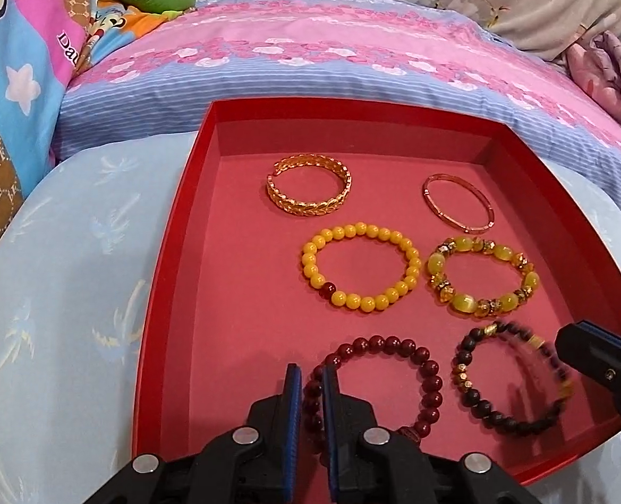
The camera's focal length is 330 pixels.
The spot at (475, 399) sits 0.125 m from the camera.
Measured point to point, the spot at (185, 434) and the spot at (229, 385) are 0.030 m apart.
In the real scene, the spot at (265, 117) and the spot at (342, 49) are separated by 0.238 m, point to point.
The estimated distance from the spot at (33, 367) to the spot at (475, 399) is 0.231 m.
In this image, the depth of the spot at (265, 117) is roughly 0.223 m.
Judging by eye, the spot at (342, 49) is 0.371 m from the camera.
Ranking the spot at (229, 385) and the spot at (185, 434) by depth, the farther comes out as the spot at (229, 385).
The distance from the camera to the spot at (323, 343) is 0.148 m.
